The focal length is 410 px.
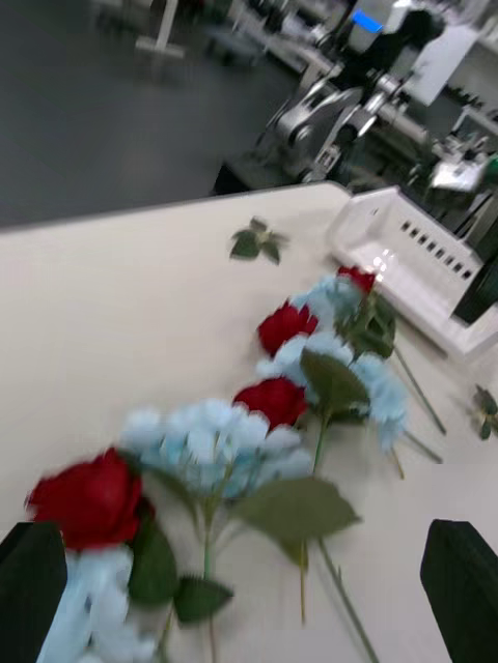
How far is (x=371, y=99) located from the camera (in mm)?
2008

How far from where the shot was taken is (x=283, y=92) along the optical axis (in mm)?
5117

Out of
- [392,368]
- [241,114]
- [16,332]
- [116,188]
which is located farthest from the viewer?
[241,114]

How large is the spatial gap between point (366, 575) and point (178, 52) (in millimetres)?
5186

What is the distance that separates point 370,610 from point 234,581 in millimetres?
140

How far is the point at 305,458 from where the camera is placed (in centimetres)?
37.4

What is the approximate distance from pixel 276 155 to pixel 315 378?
2.221 m

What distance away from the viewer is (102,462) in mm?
308

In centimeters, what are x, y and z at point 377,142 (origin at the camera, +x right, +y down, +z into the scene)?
(103.8, -151.4, 322.1)

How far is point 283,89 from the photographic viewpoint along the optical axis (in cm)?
524.5

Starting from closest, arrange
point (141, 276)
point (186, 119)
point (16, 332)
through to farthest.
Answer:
1. point (16, 332)
2. point (141, 276)
3. point (186, 119)

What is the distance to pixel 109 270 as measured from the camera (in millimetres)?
537

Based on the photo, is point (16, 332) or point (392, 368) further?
point (392, 368)

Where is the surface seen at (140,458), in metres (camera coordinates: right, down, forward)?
(-0.093, 0.111, 0.356)

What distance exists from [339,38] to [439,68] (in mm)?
785

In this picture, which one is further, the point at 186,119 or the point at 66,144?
the point at 186,119

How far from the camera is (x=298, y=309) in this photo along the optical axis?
0.559 metres

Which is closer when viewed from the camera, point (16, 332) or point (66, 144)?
point (16, 332)

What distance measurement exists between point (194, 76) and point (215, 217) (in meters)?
4.091

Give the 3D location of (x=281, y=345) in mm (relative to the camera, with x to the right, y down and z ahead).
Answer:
(45, 18, 532)

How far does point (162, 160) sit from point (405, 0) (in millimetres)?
1524

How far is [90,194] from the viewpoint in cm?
202.7

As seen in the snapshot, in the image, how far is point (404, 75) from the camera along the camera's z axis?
1939 millimetres
